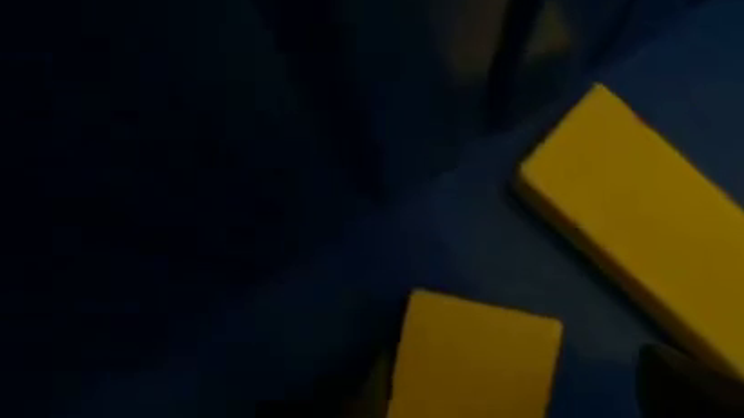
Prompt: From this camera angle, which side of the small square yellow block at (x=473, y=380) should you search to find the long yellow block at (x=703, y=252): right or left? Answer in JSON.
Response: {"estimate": "right"}

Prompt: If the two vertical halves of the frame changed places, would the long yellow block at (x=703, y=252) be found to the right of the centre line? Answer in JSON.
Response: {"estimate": "no"}

